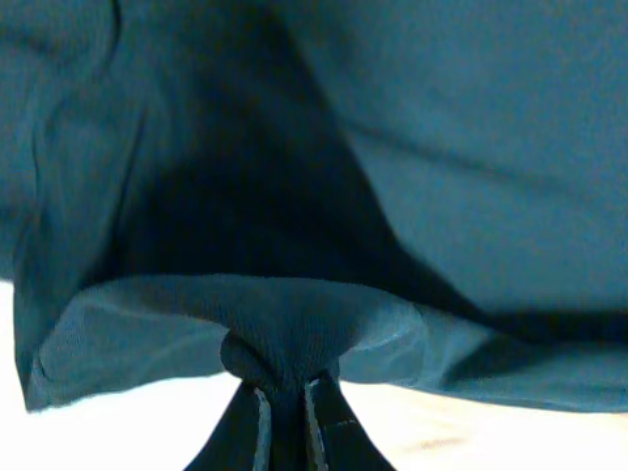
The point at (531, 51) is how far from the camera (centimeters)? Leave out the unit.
26.4
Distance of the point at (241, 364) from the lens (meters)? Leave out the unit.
0.089
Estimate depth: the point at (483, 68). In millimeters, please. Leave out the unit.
258
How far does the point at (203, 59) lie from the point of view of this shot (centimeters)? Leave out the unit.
21.7
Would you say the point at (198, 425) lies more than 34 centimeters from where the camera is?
No.
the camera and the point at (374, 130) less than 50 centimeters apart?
Yes.
